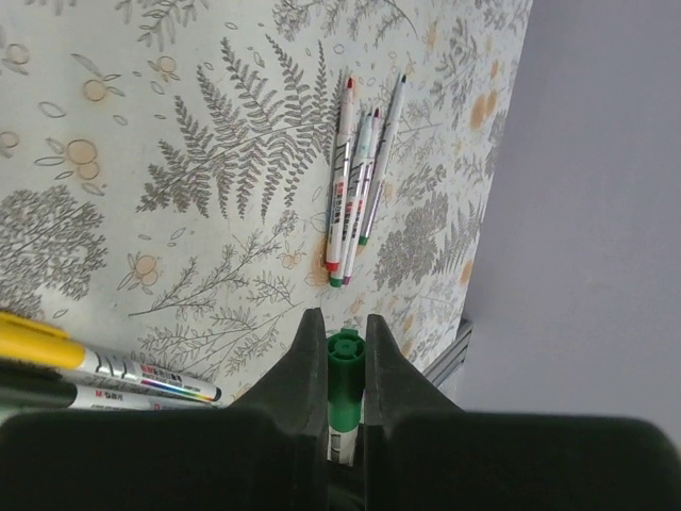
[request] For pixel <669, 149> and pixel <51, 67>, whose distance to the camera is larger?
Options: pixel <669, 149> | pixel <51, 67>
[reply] pixel <669, 149>
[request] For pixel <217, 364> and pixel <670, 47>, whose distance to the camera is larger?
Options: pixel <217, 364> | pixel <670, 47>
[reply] pixel <670, 47>
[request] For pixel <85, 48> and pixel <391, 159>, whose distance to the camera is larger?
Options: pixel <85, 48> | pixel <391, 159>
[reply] pixel <391, 159>
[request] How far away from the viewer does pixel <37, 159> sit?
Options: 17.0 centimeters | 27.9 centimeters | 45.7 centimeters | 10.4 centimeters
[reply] 17.0 centimeters
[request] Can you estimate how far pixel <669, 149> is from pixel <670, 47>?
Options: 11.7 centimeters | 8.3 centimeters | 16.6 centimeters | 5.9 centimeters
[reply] 11.7 centimeters
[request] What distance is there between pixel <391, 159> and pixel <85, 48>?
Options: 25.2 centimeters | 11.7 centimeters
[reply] 25.2 centimeters
